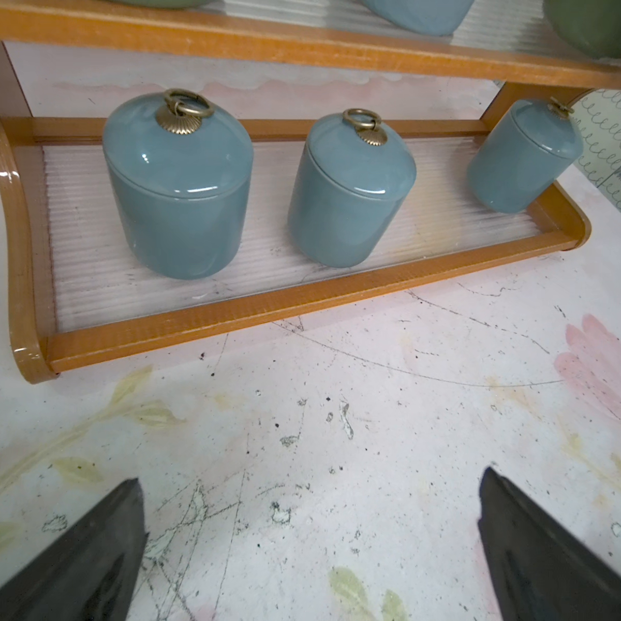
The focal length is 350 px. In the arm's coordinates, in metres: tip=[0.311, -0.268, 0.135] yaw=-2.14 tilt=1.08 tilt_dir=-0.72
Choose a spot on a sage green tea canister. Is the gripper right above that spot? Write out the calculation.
Sage green tea canister: at (178, 147)
Spot straight below the gripper: (257, 527)
Offset right in the image: about -0.065 m
Offset up in the image: about 0.142 m
Image right, in the arm's axes = (cos(yaw), sin(yaw)) = (cos(-2.14), sin(-2.14)) = (-0.539, -0.842)
Image up, in the arm's axes = (-sin(yaw), cos(yaw)) = (0.842, -0.539)
Move = offset right * image right + offset up * image up = -0.065 * (-0.539, -0.842) + 0.142 * (0.842, -0.539) = (0.155, -0.022) m
Goal = tip + move = (0.311, -0.268) + (0.155, -0.022) = (0.466, -0.290) m
Length of the move = sqrt(0.155^2 + (-0.022)^2) = 0.157 m
Lined up (within 0.02 m)? 0.157 >= 0.02, so no
